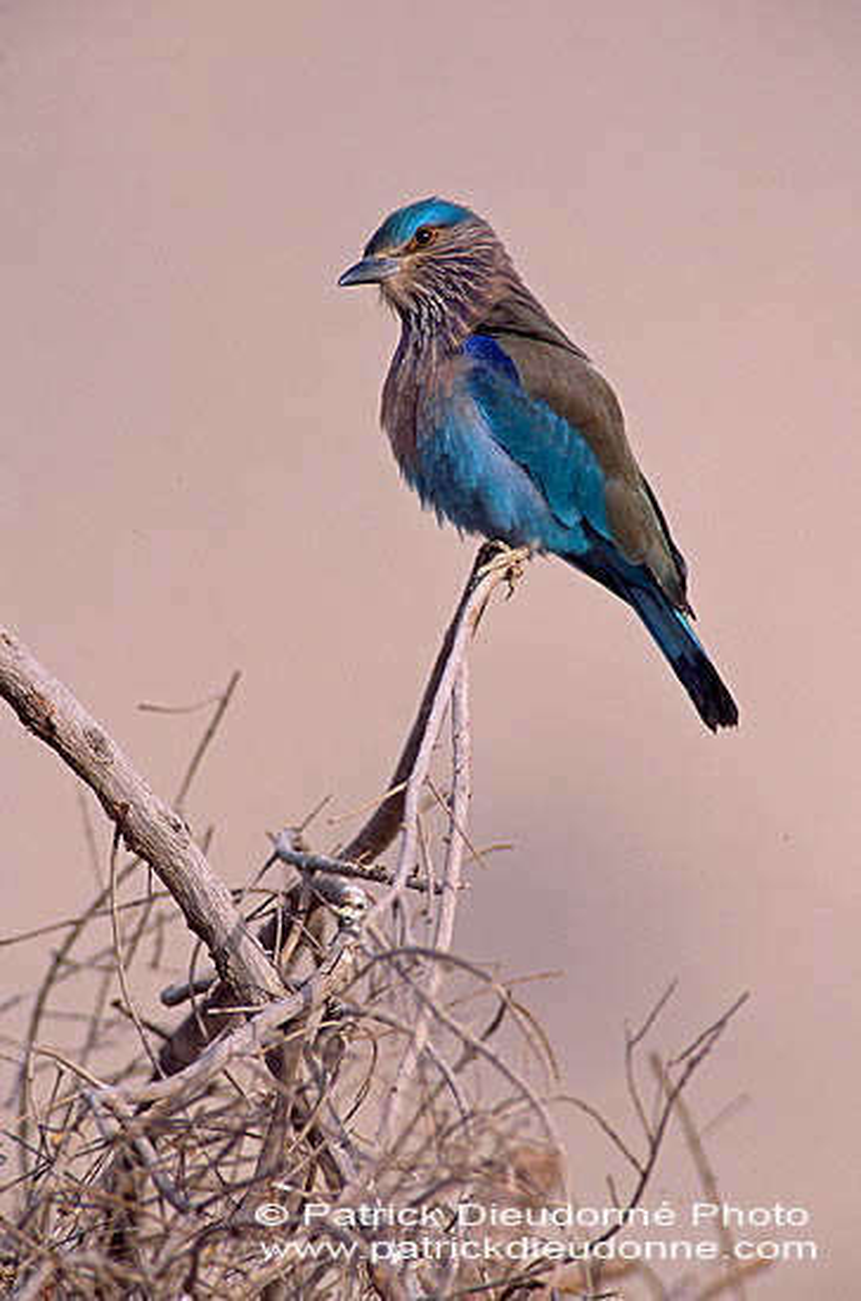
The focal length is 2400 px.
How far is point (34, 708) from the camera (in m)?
0.763
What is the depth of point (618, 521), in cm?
110.4
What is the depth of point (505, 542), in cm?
108.0
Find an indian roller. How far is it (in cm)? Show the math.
Pixel: (523, 426)
Edge pixels: (386, 218), (727, 725)
Size in pixels = sqrt((727 - 386)^2 + (725 - 218)^2) = 611 px
True size: about 28.0 cm
Depth = focal length * true size / size in pixels = 2400 * 28.0 / 611 = 110.0 cm
